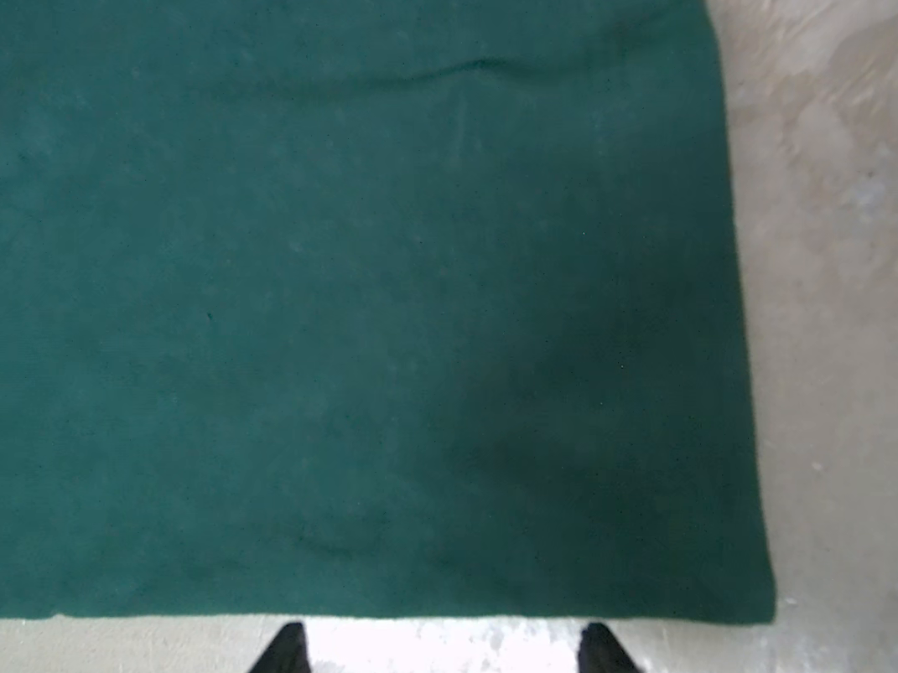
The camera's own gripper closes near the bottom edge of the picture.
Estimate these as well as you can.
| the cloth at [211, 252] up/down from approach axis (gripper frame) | Up: 4 cm. |
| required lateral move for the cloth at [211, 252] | Left. |
